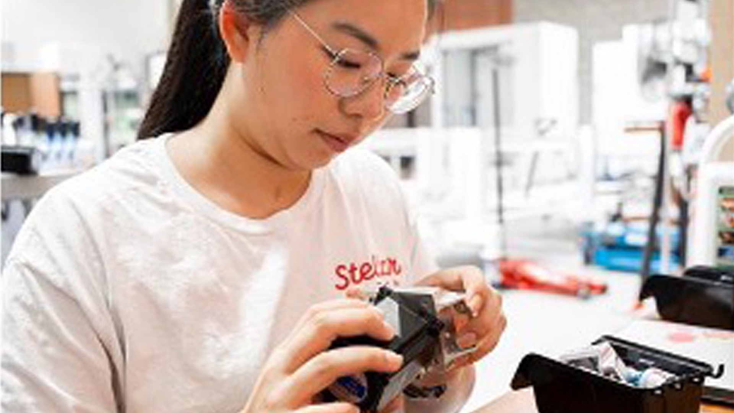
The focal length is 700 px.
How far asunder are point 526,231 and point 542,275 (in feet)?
8.25

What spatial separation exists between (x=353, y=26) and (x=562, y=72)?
186 inches

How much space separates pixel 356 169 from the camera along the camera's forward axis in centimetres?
113

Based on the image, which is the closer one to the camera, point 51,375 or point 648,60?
point 51,375

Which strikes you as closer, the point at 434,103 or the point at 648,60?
the point at 648,60

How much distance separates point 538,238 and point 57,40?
15.6 feet

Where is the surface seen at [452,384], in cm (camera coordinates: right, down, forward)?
(12, 26, 101)

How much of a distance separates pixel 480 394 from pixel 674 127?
1779mm

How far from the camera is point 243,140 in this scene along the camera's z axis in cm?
96

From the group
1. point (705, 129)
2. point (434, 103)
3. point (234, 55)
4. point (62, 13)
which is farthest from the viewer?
point (62, 13)

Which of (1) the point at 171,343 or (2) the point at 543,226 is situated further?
(2) the point at 543,226

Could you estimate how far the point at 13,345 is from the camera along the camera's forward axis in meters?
0.75

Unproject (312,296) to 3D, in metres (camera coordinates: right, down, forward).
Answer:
(-0.07, 0.12, 0.95)

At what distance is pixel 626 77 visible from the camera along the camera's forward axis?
499 centimetres

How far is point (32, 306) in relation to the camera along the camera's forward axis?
760 mm

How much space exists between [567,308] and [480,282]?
10.1ft

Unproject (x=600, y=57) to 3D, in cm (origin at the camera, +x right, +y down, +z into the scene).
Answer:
(174, -111, 522)

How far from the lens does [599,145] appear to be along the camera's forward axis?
5164 mm

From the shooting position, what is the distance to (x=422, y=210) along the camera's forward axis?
14.7 ft

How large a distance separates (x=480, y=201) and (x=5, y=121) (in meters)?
2.73

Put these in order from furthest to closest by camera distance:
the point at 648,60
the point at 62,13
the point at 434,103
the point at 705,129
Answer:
the point at 62,13 > the point at 434,103 > the point at 648,60 > the point at 705,129

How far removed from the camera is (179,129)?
1.03 m

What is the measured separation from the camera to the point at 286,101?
828mm
